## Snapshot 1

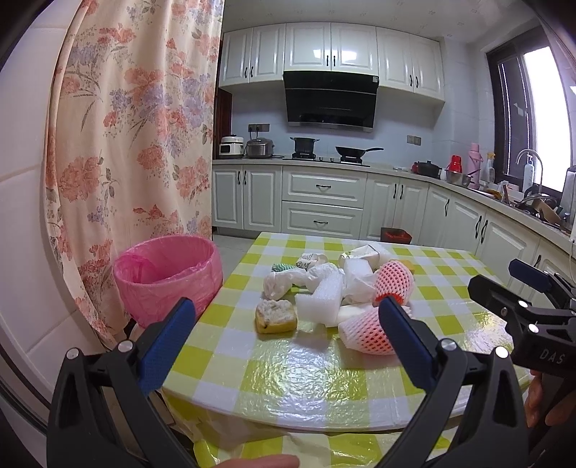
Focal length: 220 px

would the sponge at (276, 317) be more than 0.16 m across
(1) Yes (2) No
2
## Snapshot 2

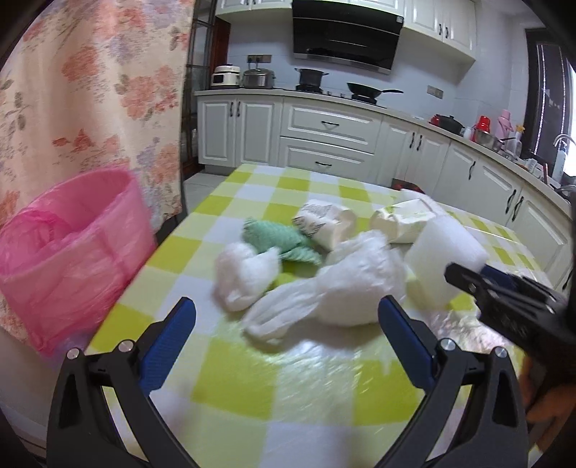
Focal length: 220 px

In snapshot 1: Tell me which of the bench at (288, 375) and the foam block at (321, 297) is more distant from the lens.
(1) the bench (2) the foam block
2
